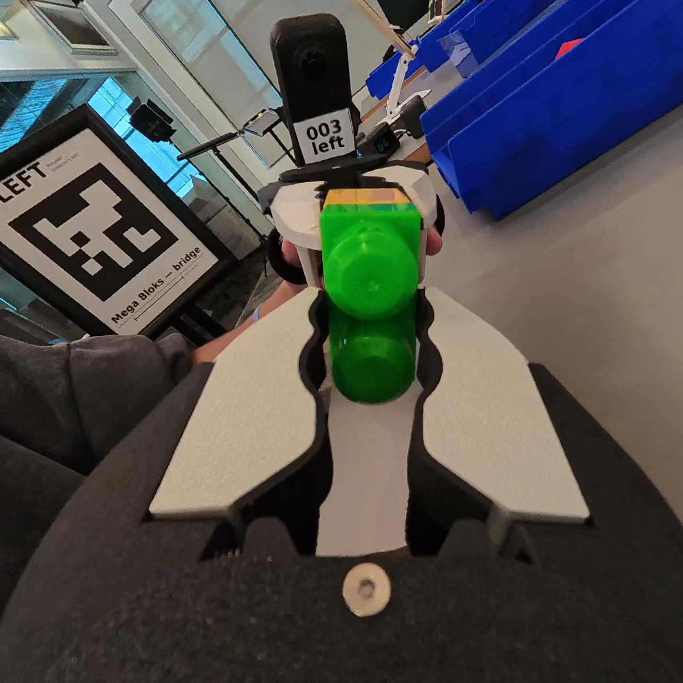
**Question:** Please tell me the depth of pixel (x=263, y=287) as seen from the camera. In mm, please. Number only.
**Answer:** 4077

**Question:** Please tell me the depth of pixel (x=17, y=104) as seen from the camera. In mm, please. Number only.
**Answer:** 3771

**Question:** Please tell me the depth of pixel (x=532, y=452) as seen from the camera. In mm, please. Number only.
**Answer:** 70

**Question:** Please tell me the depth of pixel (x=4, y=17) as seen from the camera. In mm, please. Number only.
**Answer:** 3160

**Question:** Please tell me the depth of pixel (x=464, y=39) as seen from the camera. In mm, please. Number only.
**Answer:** 701

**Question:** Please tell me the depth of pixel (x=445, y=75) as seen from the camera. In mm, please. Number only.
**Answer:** 1114

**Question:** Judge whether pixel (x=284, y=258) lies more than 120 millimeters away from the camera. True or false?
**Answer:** true

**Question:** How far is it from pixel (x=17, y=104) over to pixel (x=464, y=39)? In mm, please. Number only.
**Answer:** 4756

